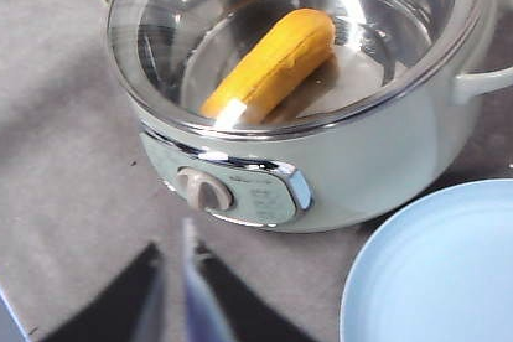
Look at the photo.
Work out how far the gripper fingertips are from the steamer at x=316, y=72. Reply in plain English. The distance from the fingertips to the steamer at x=316, y=72 is 12.2 inches.
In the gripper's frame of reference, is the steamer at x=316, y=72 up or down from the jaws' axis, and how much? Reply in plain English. The up/down move of the end effector in its own frame that lines it up with the steamer at x=316, y=72 is 1.1 inches down.
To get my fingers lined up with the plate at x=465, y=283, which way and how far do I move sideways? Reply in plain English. To be in line with the plate at x=465, y=283, the fingertips should slide 7.1 inches right.
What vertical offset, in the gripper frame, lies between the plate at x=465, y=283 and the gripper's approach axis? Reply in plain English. The TCP, moving up or down in the tool frame to center on the plate at x=465, y=283, needs to go 5.3 inches down.
